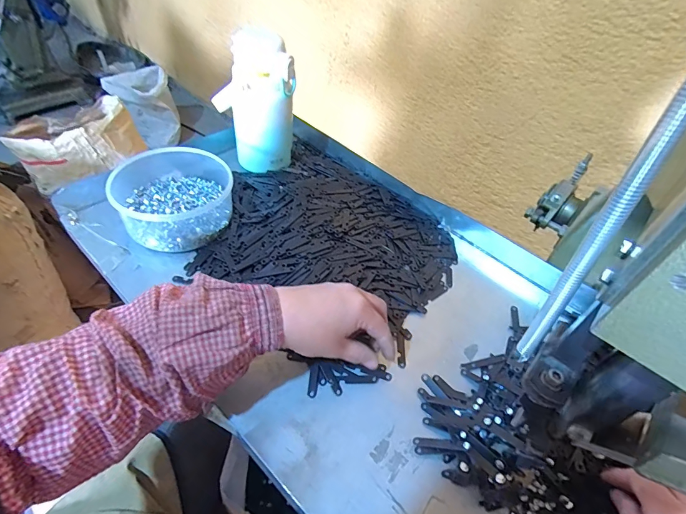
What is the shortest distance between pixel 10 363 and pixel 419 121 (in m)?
1.362

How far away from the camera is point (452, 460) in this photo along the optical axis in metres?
0.350

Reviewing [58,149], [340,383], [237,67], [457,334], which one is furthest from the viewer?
[58,149]

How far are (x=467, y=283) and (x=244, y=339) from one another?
323 mm

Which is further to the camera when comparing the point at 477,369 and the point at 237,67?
the point at 237,67

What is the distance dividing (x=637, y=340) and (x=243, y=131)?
551 mm

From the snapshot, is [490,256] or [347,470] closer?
[347,470]

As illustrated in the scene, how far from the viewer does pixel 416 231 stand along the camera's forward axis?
555 mm

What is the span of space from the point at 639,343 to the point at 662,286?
3.3 centimetres

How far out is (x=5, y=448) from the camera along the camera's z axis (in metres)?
0.246

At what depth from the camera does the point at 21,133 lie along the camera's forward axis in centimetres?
116.6

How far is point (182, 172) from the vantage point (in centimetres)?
58.5

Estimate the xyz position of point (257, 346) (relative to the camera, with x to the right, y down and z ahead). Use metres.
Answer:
(-0.070, 0.073, 0.309)

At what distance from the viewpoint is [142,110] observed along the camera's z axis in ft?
6.619

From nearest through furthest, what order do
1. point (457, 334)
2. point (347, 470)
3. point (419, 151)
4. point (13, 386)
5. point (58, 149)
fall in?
point (13, 386) → point (347, 470) → point (457, 334) → point (58, 149) → point (419, 151)

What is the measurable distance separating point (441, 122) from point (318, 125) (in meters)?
0.635

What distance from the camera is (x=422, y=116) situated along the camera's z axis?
1366 mm

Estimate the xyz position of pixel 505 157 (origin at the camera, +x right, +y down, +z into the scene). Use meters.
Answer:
(0.517, -0.317, 1.204)

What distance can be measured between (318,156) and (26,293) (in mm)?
905

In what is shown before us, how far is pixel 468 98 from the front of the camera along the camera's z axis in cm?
120.5

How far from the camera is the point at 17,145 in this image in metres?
1.025

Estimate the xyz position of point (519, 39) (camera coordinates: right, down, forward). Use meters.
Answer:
(0.478, -0.591, 1.026)

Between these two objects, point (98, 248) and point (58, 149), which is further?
point (58, 149)
